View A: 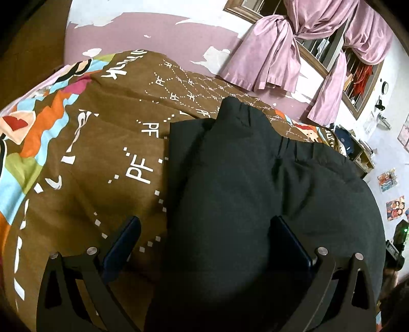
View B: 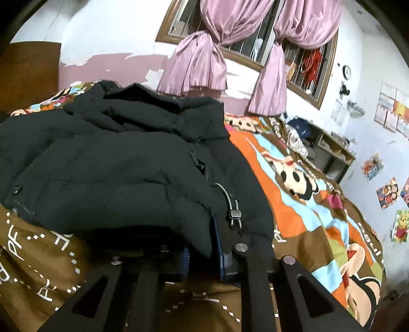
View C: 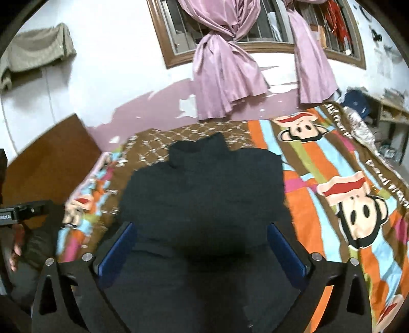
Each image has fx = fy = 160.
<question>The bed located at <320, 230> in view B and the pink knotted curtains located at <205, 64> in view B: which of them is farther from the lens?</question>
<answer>the pink knotted curtains</answer>
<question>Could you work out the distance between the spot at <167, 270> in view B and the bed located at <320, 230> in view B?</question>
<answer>roughly 28.0 centimetres</answer>
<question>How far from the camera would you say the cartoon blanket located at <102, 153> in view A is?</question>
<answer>roughly 15.6 centimetres</answer>
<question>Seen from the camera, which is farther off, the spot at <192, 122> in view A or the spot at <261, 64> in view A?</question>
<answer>the spot at <261, 64> in view A</answer>
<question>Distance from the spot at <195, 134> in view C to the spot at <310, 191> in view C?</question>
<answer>roughly 68.7 centimetres</answer>
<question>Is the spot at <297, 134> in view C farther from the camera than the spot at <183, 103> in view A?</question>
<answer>yes</answer>
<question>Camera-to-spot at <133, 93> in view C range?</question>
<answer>roughly 92.9 centimetres</answer>
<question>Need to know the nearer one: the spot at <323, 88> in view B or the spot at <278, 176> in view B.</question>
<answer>the spot at <278, 176> in view B</answer>
